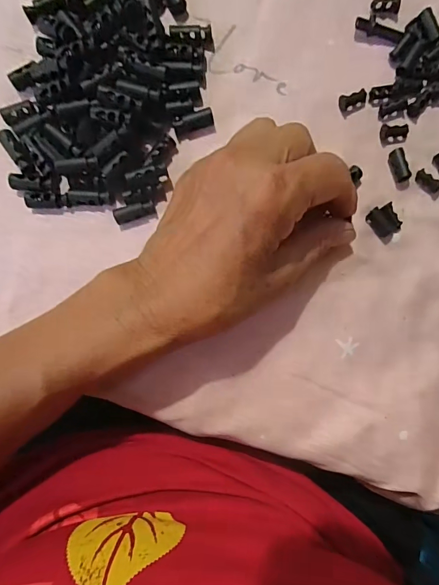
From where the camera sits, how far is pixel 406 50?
246mm

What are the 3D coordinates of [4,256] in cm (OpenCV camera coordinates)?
(-12.7, -1.7, 24.4)

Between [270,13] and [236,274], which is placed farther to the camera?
[270,13]

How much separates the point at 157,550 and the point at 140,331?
102 millimetres

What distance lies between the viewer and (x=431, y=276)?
0.234 m

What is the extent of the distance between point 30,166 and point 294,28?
0.178 m

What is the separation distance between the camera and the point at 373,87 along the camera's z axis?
0.249 meters

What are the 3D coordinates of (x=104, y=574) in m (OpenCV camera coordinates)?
(-0.048, 0.119, 0.141)

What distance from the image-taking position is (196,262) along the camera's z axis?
0.182m

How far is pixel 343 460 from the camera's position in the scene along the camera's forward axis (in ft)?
0.727

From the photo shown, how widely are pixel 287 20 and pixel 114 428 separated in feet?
0.945

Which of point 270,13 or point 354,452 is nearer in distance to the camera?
point 354,452

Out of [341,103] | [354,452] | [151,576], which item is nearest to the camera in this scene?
[151,576]

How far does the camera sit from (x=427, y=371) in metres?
0.226

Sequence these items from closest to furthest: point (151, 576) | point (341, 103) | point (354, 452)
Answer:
point (151, 576)
point (354, 452)
point (341, 103)

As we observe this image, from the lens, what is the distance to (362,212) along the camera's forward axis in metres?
0.241

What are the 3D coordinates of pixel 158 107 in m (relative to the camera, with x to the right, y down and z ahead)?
(-0.033, -0.101, 0.242)

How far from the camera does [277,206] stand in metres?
0.170

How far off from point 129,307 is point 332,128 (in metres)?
0.169

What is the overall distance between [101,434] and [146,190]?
0.564 feet

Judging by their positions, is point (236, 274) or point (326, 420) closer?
point (236, 274)

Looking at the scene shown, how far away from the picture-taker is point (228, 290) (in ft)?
0.588

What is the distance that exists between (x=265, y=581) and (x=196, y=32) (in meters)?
0.301
